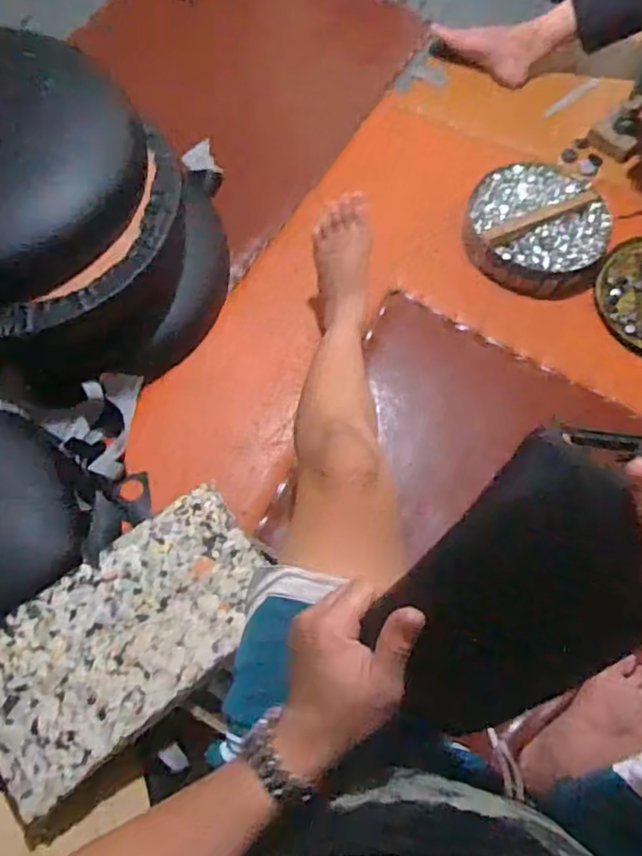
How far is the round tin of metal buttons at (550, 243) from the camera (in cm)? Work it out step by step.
Edge pixels: (462, 228), (612, 228)
Actual span ≈ 28.3 cm
Span in pixels = 612 - 462 = 150 px
Focal length ≈ 580 px
Depth = focal length × actual span / span in pixels = 580 × 28.3 / 150 = 109.4 cm
